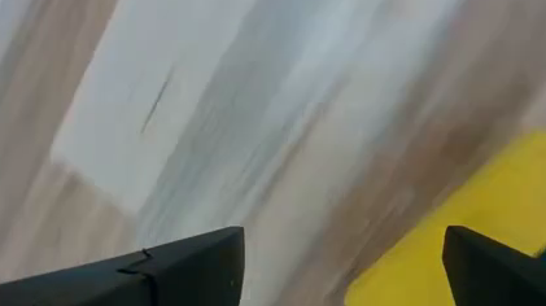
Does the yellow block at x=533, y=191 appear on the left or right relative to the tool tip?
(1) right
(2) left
(1)

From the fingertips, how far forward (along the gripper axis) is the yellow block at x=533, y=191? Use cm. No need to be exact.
1 centimetre

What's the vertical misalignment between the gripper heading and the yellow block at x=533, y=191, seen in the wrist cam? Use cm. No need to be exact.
Up by 1 centimetre

